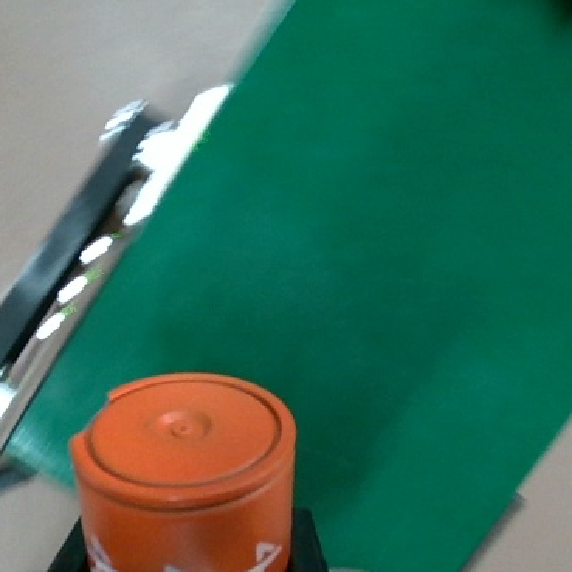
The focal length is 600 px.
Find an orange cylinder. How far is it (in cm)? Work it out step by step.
Position in the image: (186, 456)
Endpoints: (84, 527), (290, 527)
Apparent span = 290 − 84 = 206 px
Physical span ≈ 3.9 cm
Distance = focal length × physical span ÷ apparent span = 600 × 3.9 ÷ 206 = 11.4 cm
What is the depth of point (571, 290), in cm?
18.5
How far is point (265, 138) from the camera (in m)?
0.175
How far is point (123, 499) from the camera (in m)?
0.101
